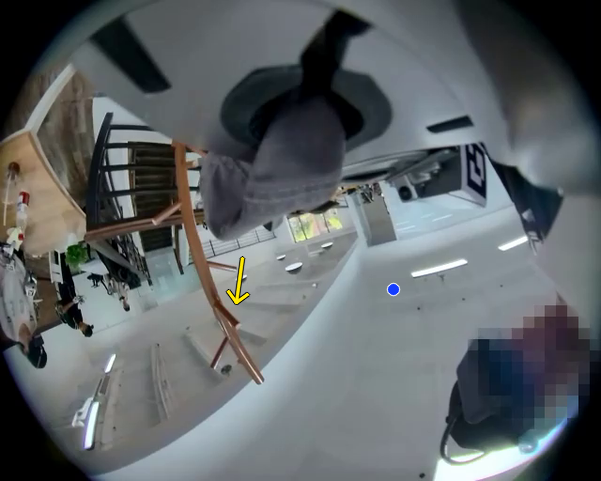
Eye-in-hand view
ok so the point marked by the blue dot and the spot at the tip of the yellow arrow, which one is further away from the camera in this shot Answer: The spot at the tip of the yellow arrow
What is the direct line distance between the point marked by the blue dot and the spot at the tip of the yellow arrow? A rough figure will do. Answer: 6.0 metres
